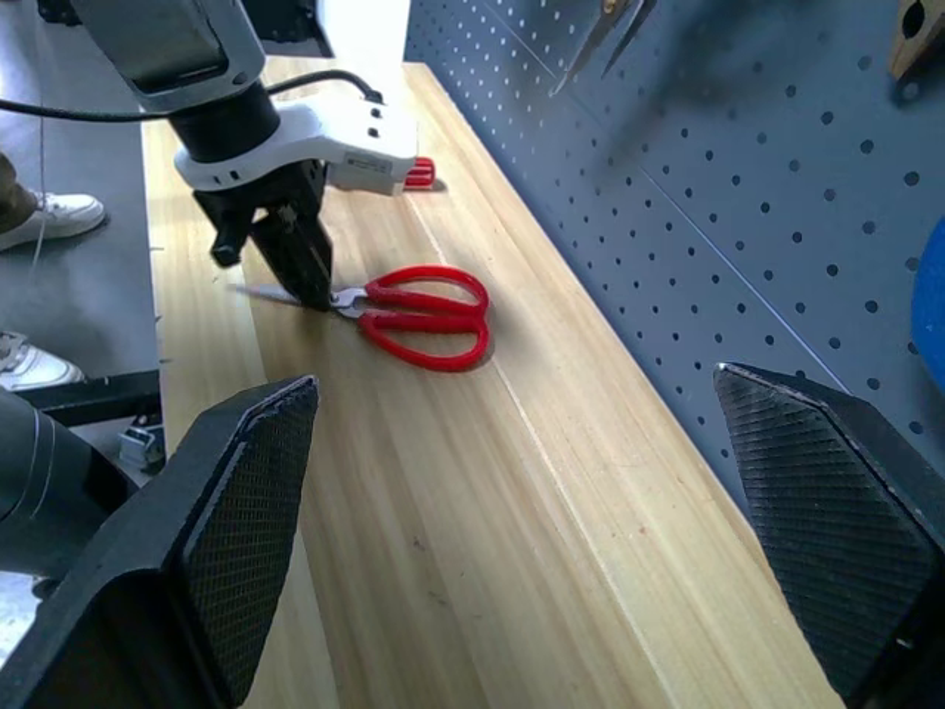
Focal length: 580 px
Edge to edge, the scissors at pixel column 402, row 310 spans 90 millimetres.
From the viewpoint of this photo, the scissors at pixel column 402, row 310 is 393 millimetres away.
